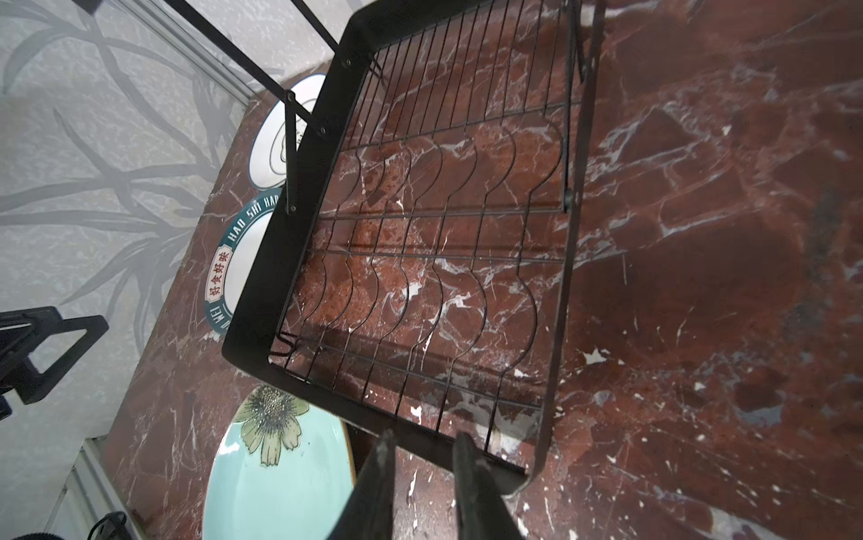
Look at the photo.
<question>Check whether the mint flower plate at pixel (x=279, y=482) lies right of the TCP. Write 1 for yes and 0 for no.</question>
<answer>0</answer>
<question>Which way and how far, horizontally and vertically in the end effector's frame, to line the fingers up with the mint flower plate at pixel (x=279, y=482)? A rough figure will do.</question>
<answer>left by 137 millimeters, then down by 209 millimeters</answer>
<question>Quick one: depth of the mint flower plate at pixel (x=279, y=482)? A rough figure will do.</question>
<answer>289 millimeters</answer>
